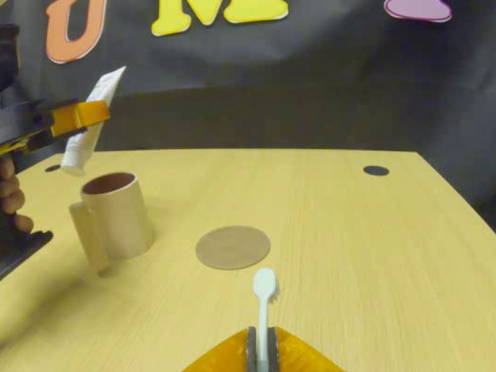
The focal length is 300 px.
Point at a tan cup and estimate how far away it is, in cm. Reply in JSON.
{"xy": [117, 215], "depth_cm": 32.8}
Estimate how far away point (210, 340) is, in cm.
24.1
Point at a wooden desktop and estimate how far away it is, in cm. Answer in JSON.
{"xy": [376, 289], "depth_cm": 28.9}
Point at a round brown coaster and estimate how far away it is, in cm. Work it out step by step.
Pixel: (232, 247)
Edges: (196, 247), (269, 247)
Size in pixels = 269 - 196 = 73 px
Physical size ≈ 9.6 cm
Depth = focal length × physical size / size in pixels = 300 × 9.6 / 73 = 39.5 cm
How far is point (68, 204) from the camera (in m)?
0.518
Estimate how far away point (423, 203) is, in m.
0.449
